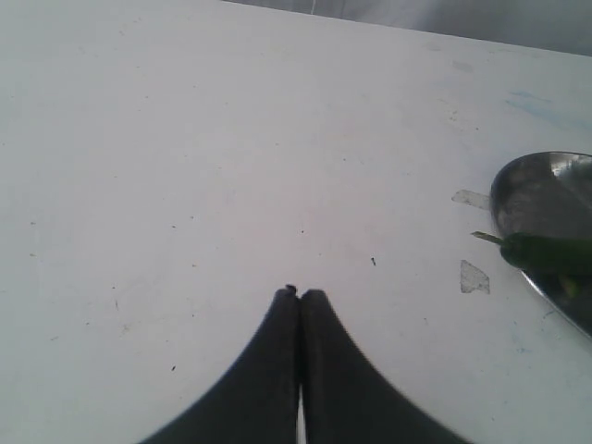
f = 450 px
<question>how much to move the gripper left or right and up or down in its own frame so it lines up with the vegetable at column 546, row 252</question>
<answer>Move 182 mm to the right and 81 mm down.</answer>
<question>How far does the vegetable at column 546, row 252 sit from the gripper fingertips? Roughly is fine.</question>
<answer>Around 282 mm to the vegetable at column 546, row 252.</answer>
